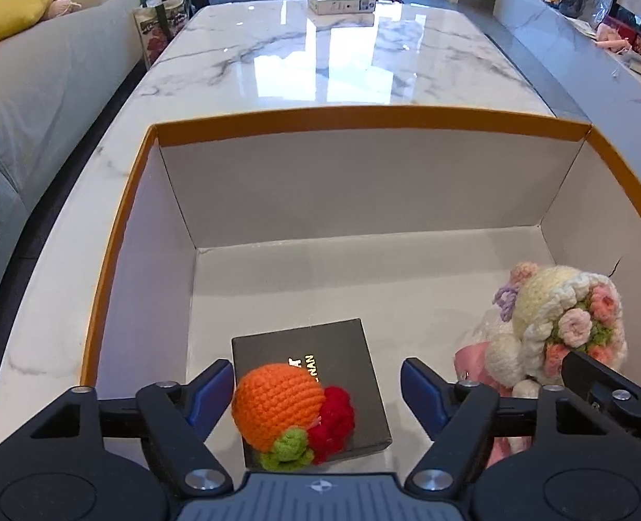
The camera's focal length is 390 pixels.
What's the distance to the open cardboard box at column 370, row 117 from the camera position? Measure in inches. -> 8.2
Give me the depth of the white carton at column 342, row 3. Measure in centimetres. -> 61.5
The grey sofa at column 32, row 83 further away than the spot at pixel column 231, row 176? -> Yes.
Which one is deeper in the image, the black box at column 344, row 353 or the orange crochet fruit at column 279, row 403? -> black box
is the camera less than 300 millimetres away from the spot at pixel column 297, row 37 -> No.
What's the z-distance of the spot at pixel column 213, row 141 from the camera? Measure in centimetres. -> 20.7
